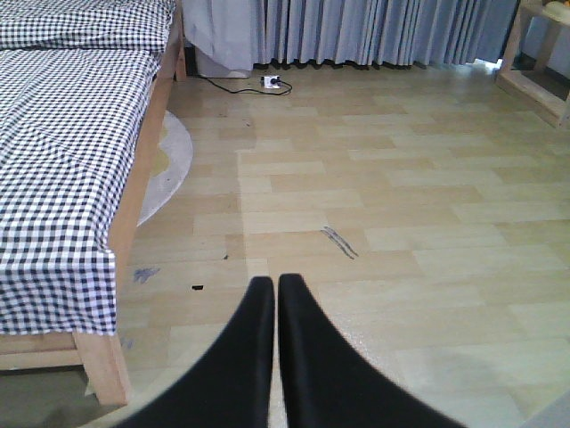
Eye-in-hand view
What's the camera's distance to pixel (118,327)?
Estimated at 4.0 ft.

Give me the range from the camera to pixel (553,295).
I'd say 4.6 ft.

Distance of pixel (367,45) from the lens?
I'd estimate 9.7 ft.

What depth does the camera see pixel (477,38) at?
Roughly 9.9 ft from the viewpoint.

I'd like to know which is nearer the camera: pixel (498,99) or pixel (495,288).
Pixel (495,288), by the look of it.

